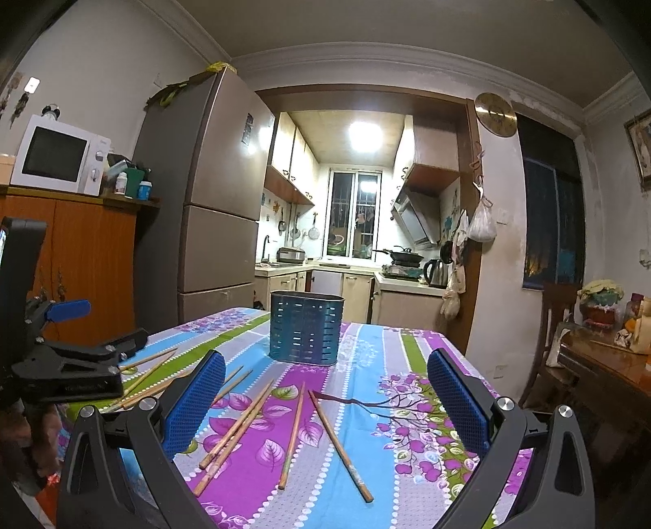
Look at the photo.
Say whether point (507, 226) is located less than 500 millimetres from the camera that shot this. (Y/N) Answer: N
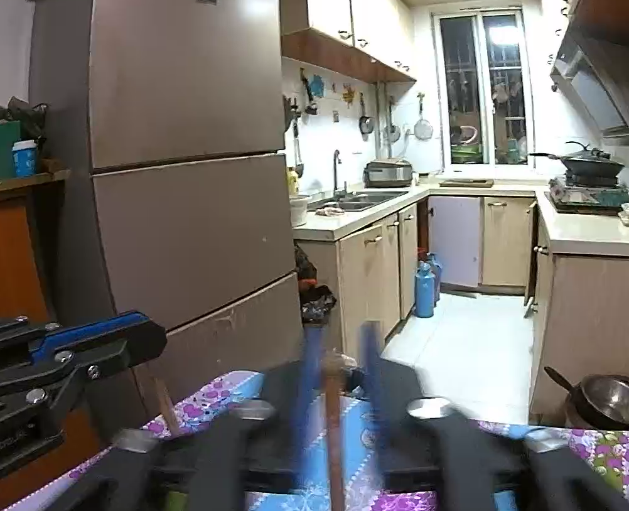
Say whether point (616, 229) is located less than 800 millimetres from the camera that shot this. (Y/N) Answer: N
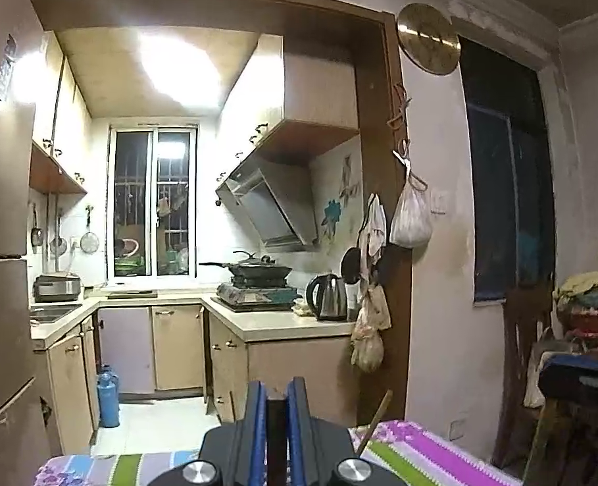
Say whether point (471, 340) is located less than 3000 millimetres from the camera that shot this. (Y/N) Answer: Y
